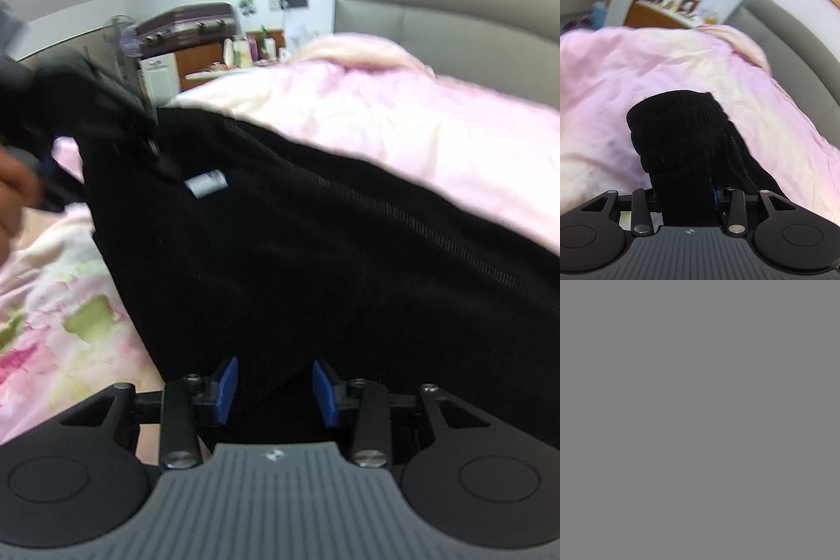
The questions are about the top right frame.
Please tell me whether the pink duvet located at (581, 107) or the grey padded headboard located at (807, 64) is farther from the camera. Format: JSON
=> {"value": "grey padded headboard"}
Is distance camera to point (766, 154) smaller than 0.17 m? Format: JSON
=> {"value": false}
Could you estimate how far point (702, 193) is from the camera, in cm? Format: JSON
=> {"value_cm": 10.4}
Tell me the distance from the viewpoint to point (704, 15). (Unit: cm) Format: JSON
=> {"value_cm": 104.4}
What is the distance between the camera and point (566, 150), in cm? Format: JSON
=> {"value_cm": 14.4}
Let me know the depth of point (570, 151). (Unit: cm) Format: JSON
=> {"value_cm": 14.7}
